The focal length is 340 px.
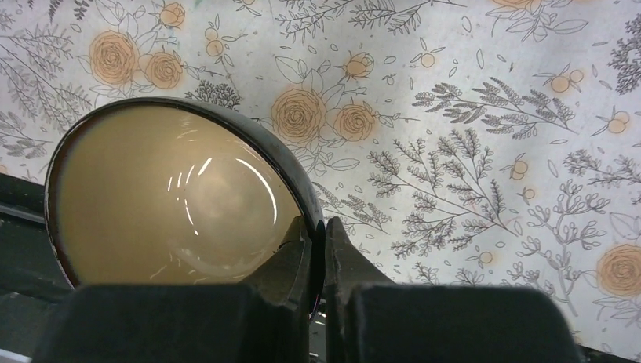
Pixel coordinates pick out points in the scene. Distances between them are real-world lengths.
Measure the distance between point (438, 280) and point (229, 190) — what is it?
0.560 feet

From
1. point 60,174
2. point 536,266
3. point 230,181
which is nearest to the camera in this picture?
point 60,174

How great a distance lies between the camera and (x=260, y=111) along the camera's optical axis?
0.249 meters

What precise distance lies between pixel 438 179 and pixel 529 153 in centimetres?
6.5

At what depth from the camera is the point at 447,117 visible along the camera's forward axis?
23.6 centimetres

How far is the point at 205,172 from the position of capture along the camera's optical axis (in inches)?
6.89

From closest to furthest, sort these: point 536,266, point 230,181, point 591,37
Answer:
point 230,181 → point 591,37 → point 536,266

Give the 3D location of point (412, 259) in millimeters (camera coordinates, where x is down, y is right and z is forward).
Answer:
(59, 69, 254)

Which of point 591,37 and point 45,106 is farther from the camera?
point 45,106

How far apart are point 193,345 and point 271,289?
0.044 metres

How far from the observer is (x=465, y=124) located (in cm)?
23.6

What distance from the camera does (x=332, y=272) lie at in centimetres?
8.6

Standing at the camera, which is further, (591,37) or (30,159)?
(30,159)

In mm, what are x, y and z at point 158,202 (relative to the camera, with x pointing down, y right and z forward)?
(11, -83, 173)

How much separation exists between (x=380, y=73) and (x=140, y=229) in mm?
179

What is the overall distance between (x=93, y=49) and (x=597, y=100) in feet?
1.184

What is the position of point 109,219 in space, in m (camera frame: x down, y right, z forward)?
(0.018, -0.101, 0.161)

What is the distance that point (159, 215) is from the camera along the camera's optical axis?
6.89 inches

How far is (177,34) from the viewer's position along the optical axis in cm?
24.6

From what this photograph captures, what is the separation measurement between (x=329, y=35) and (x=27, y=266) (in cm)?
31.5

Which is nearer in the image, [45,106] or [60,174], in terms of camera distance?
[60,174]

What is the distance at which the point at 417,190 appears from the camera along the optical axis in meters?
0.246

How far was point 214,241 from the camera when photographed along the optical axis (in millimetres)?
182
